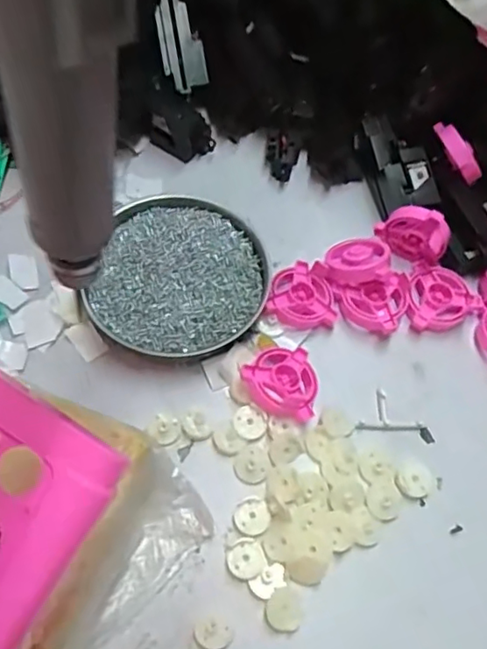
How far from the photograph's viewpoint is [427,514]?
0.388 metres

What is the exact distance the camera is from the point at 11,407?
0.266 m

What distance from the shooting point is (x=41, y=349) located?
1.375 feet

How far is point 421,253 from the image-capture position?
46.7 cm

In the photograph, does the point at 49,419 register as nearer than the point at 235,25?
Yes

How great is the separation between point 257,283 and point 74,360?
144 mm

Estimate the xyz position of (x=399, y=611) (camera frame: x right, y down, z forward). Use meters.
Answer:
(0.093, 0.172, 0.361)

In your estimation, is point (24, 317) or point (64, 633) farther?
point (24, 317)

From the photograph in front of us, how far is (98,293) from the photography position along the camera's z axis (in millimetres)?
426

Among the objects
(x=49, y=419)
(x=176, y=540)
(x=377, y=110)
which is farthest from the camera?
(x=377, y=110)

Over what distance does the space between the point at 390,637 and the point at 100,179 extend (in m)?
0.306

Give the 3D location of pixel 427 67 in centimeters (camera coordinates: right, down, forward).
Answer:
(14.2, -19.9, 46.7)

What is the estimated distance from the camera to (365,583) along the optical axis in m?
0.365

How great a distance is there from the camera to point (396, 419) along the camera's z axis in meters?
0.416

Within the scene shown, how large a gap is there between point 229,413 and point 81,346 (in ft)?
0.383

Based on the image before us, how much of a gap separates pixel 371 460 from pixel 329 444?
0.030m

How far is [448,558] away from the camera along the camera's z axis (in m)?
0.378

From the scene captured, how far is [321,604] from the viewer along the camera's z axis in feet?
1.172

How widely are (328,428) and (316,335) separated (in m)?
0.074

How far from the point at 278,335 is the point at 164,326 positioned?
8.3 centimetres

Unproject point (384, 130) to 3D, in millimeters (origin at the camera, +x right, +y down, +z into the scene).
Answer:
(114, -158, 492)

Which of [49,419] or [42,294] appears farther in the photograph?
[42,294]

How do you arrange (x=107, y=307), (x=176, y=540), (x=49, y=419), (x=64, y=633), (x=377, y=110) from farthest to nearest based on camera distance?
1. (x=377, y=110)
2. (x=107, y=307)
3. (x=176, y=540)
4. (x=64, y=633)
5. (x=49, y=419)
